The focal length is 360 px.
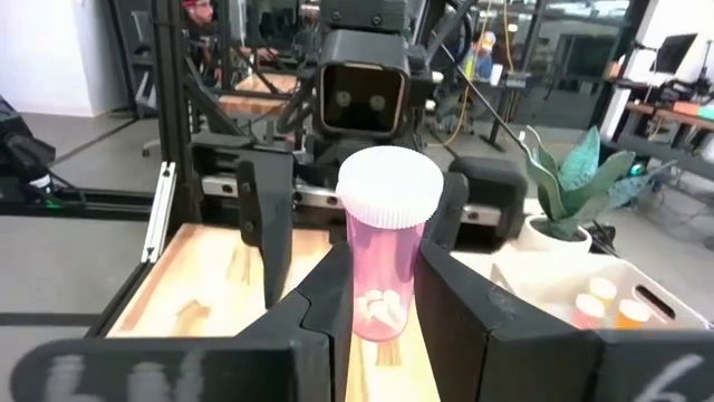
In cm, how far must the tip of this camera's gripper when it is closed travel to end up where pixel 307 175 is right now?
10.0

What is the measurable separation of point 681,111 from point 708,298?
5.321ft

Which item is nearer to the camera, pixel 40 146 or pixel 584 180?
pixel 584 180

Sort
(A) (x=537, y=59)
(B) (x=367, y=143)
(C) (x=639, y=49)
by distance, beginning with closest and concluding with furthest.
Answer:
(B) (x=367, y=143)
(C) (x=639, y=49)
(A) (x=537, y=59)

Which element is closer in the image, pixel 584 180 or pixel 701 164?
pixel 584 180

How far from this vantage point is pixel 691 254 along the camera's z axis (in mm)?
2407

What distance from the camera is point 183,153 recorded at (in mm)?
540

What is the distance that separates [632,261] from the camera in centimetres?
224.8

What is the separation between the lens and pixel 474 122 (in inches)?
179.06

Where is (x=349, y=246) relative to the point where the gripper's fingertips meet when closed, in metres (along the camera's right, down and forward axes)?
(-0.012, -0.006, -0.011)

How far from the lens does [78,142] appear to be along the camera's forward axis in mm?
3073

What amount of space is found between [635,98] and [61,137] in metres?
5.26

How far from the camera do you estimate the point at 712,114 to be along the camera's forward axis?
2677mm

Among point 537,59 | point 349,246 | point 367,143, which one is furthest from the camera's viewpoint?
point 537,59

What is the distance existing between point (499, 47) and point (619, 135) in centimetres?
158.7

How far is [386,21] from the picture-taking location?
0.702ft

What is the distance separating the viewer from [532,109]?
14.914 feet

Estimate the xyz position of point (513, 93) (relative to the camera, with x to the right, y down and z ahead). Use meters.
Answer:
(1.785, -1.184, 4.064)

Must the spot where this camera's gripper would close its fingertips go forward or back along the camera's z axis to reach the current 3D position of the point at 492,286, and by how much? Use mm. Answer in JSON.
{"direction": "back", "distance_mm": 33}

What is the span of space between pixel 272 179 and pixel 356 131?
55 mm

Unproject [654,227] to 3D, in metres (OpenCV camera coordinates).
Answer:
(2.282, 0.217, 2.740)

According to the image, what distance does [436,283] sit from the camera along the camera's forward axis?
82 millimetres

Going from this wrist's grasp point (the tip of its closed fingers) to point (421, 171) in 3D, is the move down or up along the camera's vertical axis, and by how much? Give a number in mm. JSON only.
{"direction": "up", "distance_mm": 25}

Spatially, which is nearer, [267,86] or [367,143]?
[367,143]

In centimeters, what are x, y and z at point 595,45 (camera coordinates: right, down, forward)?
(288.7, -184.1, 432.0)

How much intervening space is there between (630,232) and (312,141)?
124.90 inches

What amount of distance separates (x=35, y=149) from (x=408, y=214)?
708 millimetres
